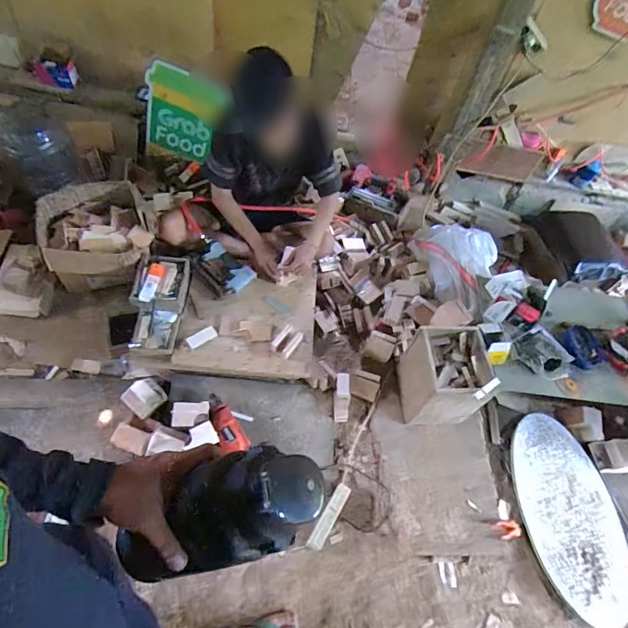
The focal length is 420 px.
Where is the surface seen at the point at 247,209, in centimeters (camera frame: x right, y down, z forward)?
(-28.6, -44.9, 179.8)

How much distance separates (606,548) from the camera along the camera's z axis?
1290mm

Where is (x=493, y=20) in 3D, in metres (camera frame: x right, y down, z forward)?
(0.639, -1.045, 1.496)

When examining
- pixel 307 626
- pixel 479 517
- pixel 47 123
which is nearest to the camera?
pixel 307 626

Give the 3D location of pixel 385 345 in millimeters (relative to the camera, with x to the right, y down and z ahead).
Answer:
(265, 117, 1545)

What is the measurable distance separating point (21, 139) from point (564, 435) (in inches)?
93.76

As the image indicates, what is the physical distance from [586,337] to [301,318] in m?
0.960

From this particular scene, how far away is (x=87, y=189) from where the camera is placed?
1460mm

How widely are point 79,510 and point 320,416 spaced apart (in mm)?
1074

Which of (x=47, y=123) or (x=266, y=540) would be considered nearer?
(x=266, y=540)

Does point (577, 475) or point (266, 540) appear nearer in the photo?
point (266, 540)

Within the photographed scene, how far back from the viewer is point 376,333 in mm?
1577

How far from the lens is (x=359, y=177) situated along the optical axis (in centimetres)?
188.4

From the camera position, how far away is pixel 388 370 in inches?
59.67

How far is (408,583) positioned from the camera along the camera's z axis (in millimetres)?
1228

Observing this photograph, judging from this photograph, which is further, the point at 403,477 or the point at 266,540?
the point at 403,477

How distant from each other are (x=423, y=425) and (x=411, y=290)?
0.511m

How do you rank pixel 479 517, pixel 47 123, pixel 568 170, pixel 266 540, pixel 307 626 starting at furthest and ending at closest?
1. pixel 568 170
2. pixel 47 123
3. pixel 479 517
4. pixel 307 626
5. pixel 266 540

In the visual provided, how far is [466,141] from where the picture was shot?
1.697 meters

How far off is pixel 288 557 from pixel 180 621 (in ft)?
1.046

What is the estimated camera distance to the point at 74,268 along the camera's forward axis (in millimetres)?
1444

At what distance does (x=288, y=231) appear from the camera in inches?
65.73

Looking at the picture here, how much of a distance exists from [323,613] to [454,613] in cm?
37.2
